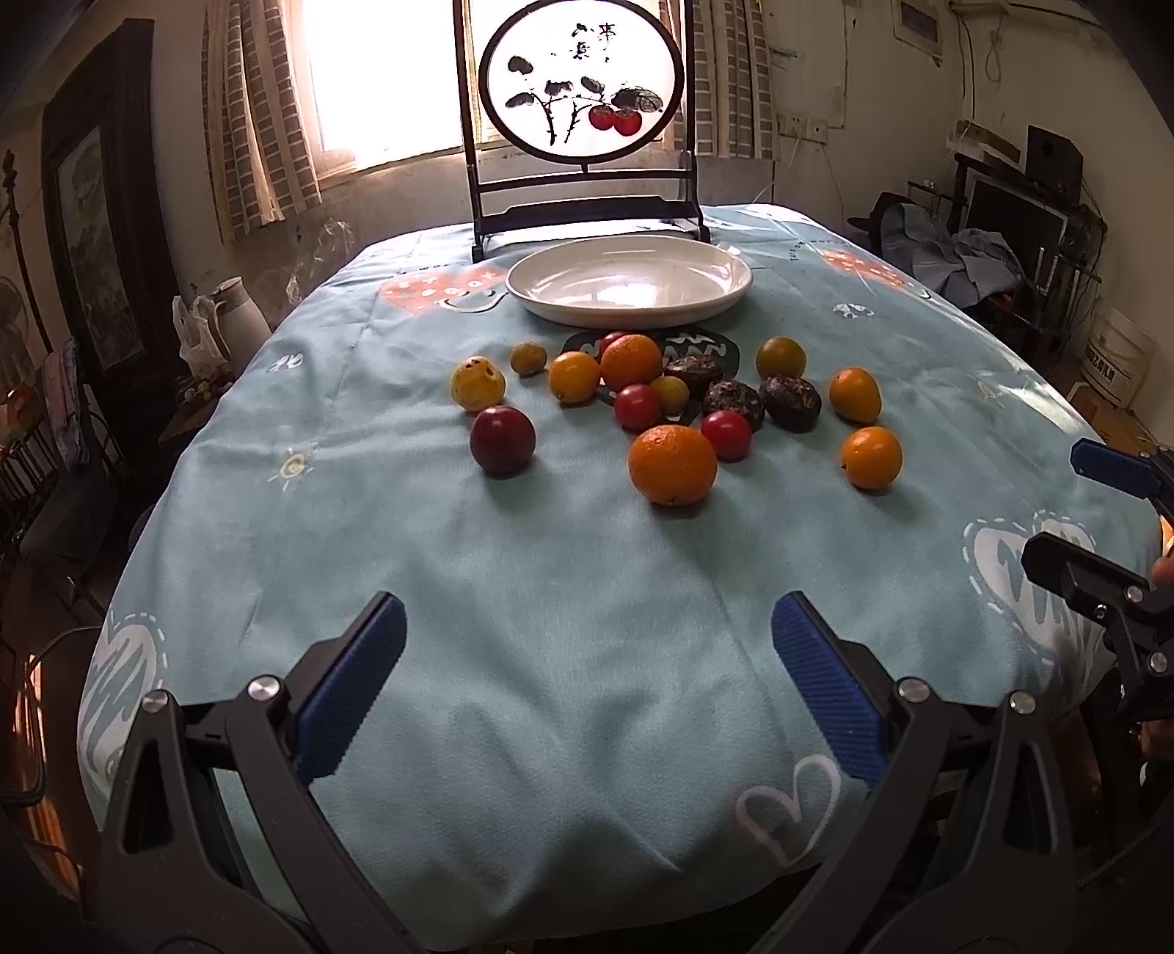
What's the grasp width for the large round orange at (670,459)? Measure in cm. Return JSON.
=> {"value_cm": 4.6}
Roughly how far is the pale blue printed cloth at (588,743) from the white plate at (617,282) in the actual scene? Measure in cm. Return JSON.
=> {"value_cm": 45.2}
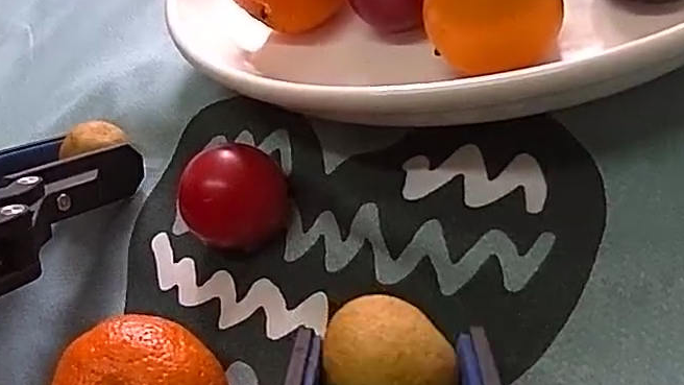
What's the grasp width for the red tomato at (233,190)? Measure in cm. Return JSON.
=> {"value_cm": 3.1}
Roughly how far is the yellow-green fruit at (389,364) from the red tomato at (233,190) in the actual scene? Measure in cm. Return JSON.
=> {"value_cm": 8.0}
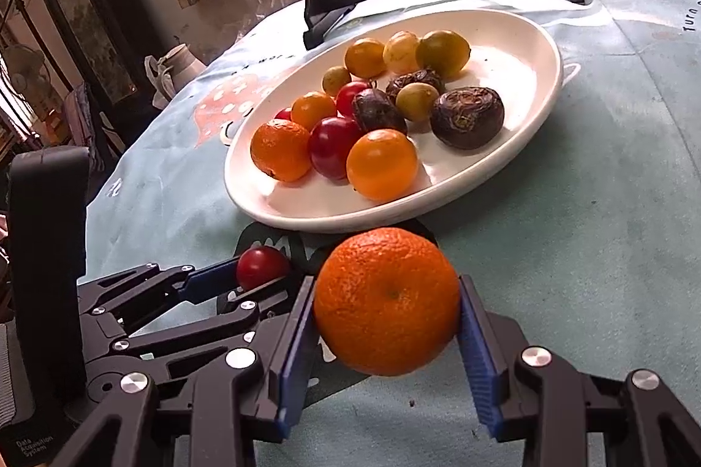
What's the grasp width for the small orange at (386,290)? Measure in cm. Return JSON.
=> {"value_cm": 4.1}
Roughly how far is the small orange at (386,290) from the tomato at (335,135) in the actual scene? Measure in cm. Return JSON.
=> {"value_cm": 14.4}
